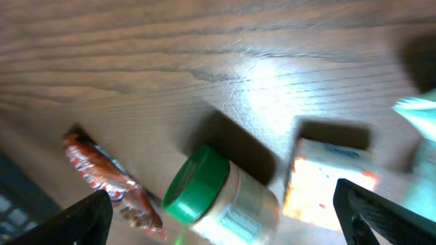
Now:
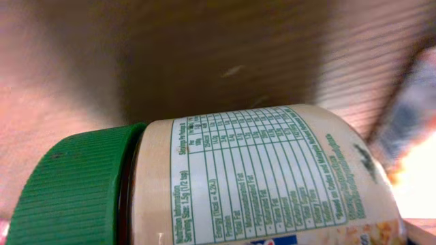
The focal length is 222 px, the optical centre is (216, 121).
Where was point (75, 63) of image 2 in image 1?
[202, 119]
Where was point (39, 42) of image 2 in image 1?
[192, 111]
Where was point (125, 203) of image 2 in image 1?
on the gripper
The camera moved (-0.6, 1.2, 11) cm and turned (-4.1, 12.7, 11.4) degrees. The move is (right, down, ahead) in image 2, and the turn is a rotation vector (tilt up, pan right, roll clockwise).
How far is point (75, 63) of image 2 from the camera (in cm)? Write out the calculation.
Same point in image 1: (202, 119)
Lens distortion: small
Corrected for the turn = (202, 119) rotated by (4.1, -12.7, -11.4) degrees = (149, 111)
Disparity in x = 149 - 75 = 74 px
Pixels from centre = 149 - 216 = -67 px
Depth = (focal length * move right - pixels from centre * move ahead) / disparity = (222 * (-0.6) - (-67) * 11) / 74 = (-133.2 - (-737)) / 74 = 603.8 / 74 = 8.2 cm
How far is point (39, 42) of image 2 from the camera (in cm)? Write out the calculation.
Same point in image 1: (192, 111)
Lens distortion: small
Corrected for the turn = (192, 111) rotated by (4.1, -12.7, -11.4) degrees = (137, 104)
Disparity in x = 137 - 39 = 98 px
Pixels from centre = 137 - 216 = -79 px
Depth = (focal length * move right - pixels from centre * move ahead) / disparity = (222 * (-0.6) - (-79) * 11) / 98 = (-133.2 - (-869)) / 98 = 735.8 / 98 = 7.5 cm
